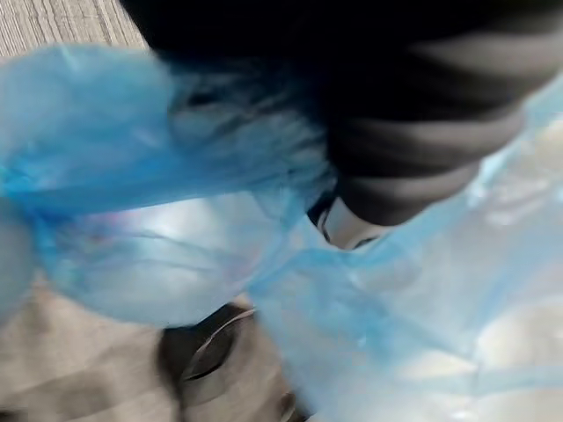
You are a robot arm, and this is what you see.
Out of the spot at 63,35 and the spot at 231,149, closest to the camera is the spot at 231,149.
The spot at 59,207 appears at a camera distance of 7.8 centimetres.
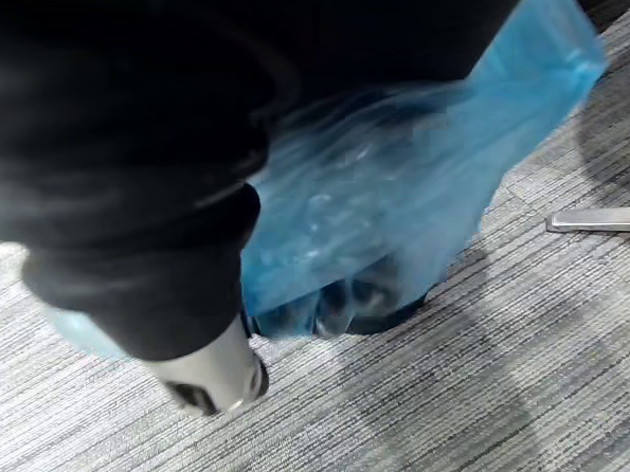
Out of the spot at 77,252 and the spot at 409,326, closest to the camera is the spot at 77,252.
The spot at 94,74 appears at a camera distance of 6.0 centimetres.
